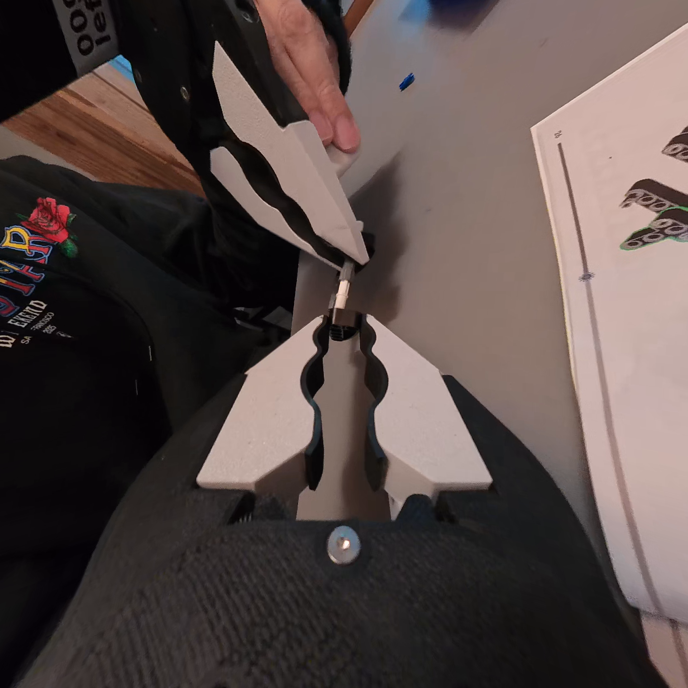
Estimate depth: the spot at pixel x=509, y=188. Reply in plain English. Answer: The distance between the camera and the spot at pixel x=509, y=188 comes out to 14cm.
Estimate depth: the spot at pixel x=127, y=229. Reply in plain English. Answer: The distance between the camera and the spot at pixel x=127, y=229 comes out to 33cm.
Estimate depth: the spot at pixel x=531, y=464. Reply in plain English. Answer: The distance between the camera and the spot at pixel x=531, y=464 comes out to 7cm.
